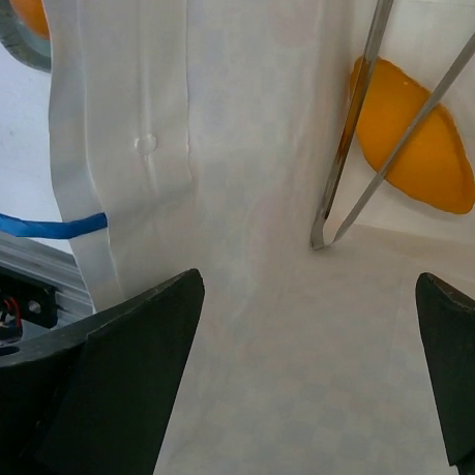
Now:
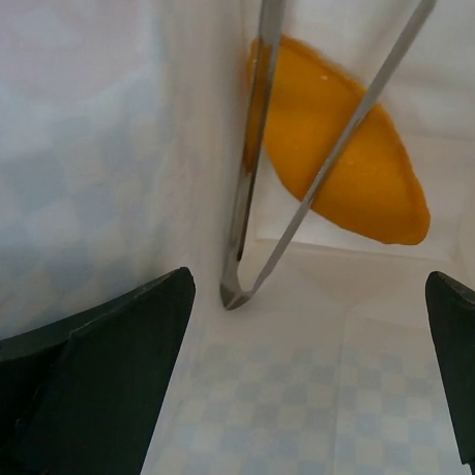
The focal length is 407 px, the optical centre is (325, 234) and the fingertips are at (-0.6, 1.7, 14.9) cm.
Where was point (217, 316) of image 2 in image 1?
[304, 255]
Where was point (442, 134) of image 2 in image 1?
out of view
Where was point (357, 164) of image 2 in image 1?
[424, 144]
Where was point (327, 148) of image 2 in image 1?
[401, 134]
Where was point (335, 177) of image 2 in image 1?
[406, 154]
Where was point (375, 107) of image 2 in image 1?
[440, 108]
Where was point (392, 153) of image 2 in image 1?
[450, 137]
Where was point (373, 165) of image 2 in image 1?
[435, 145]
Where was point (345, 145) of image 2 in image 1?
[415, 132]
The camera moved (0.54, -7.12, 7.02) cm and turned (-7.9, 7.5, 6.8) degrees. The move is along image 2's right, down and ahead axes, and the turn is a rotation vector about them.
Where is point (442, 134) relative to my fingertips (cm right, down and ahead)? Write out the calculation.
In image 1: out of view, so can't triangulate
Estimated depth ≈ 24.8 cm
Right of the camera = (x - centre x) × depth / focal length = (442 - 325) × 24.8 / 407 = 7.1 cm
Down from the camera = (y - centre y) × depth / focal length = (134 - 234) × 24.8 / 407 = -6.1 cm
From the fingertips = (right, down, depth) - fingertips = (7.1, -6.1, 24.8) - (-0.6, 1.7, 14.9) = (7.7, -7.8, 9.9) cm
Between the fingers? no
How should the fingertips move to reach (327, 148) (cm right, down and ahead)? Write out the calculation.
In image 1: (401, 134)
Lens distortion: small
With the camera's turn undone = (401, 134) rotated by (7.9, -7.5, -6.8) degrees = (333, 68)
Shift in y = 68 - 148 = -80 px
Pixels from centre = 68 - 234 = -166 px
Depth = (focal length × move down - pixels from centre × move ahead) / shift = (407 × (-7.12) - (-166) × 7.02) / (-80) = (-2897.84 - (-1165.32)) / (-80) = -1732.52 / (-80) = 21.7 cm
Right of the camera = (x - centre x) × depth / focal length = (327 - 325) × 21.7 / 407 = 0.1 cm
Down from the camera = (y - centre y) × depth / focal length = (148 - 234) × 21.7 / 407 = -4.6 cm
From the fingertips = (right, down, depth) - fingertips = (0.1, -4.6, 21.7) - (-0.6, 1.7, 14.9) = (0.7, -6.3, 6.8) cm
Between the fingers? no
